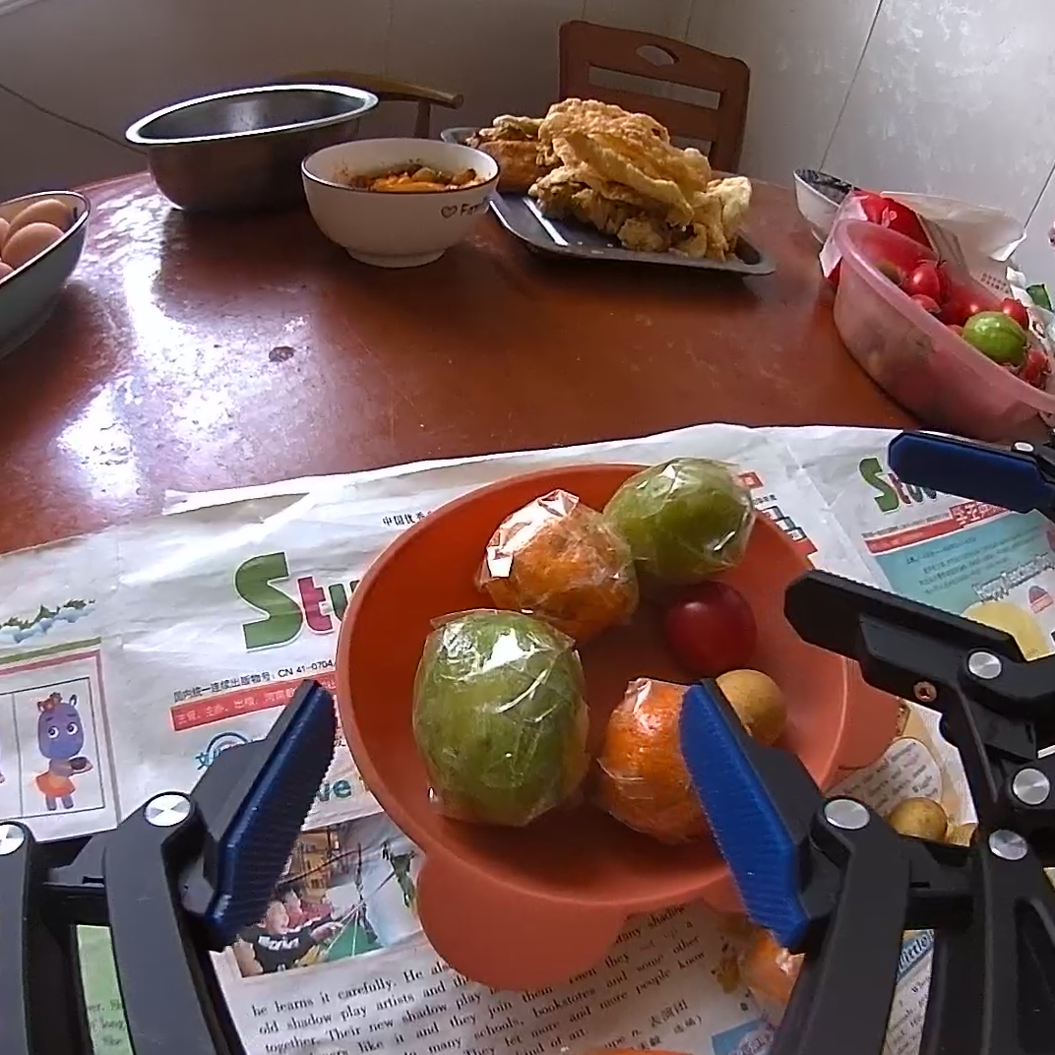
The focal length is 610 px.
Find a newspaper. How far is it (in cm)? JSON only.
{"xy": [59, 685], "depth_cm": 14.8}
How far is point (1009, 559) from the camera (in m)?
0.257
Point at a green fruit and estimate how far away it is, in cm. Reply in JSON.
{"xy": [496, 694], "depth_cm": 13.4}
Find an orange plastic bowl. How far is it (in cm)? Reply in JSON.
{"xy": [529, 906], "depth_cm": 11.8}
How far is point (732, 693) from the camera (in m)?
0.161
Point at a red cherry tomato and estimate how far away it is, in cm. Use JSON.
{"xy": [710, 622], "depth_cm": 17.4}
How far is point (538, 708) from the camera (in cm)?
13.2
